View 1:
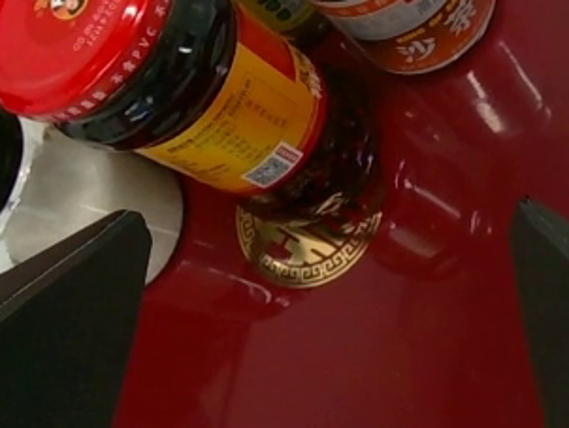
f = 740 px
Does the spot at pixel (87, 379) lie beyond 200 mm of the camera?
no
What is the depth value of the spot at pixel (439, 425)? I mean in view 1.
about 256 mm
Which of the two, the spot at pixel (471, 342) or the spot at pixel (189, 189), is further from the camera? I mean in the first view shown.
the spot at pixel (189, 189)
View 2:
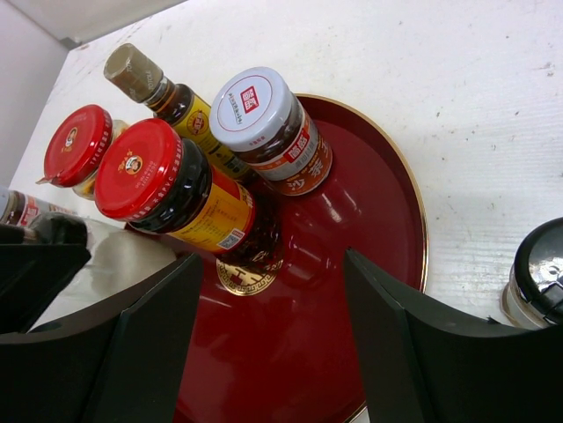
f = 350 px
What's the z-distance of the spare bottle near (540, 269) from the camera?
about 121 mm
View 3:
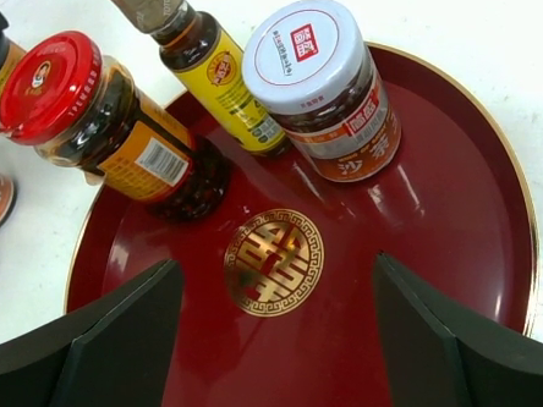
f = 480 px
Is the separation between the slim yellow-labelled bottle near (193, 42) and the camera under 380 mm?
yes
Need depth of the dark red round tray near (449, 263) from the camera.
about 255 mm
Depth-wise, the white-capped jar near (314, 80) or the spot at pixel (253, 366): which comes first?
the white-capped jar near (314, 80)
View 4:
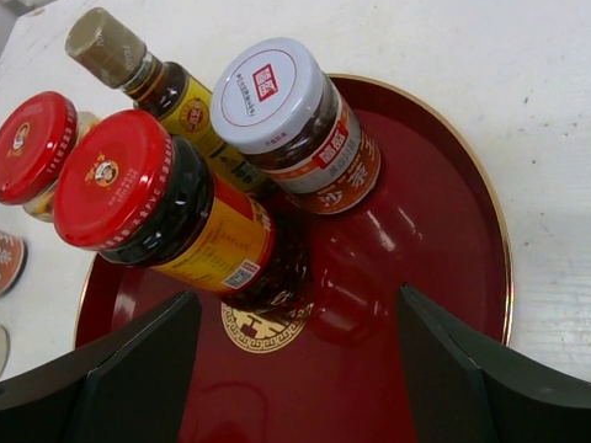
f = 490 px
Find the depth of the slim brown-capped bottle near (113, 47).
about 233 mm
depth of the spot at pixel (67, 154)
about 254 mm
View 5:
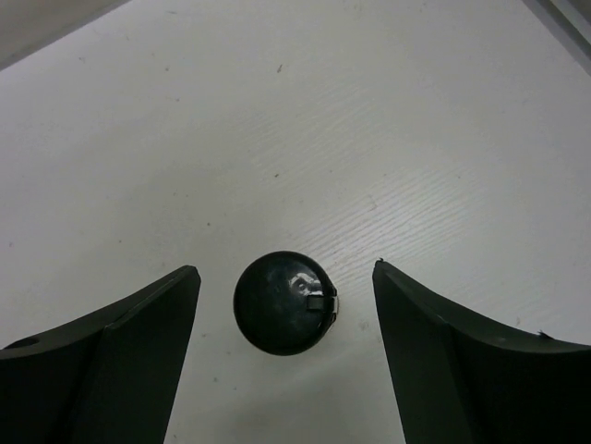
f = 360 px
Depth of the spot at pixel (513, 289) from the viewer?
about 232 mm
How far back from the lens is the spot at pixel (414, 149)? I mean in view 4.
about 297 mm
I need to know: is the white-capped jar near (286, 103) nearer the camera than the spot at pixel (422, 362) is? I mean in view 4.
no
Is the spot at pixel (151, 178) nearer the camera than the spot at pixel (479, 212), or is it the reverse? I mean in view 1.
the spot at pixel (479, 212)
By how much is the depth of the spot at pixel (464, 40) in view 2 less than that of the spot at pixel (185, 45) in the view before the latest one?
186 mm
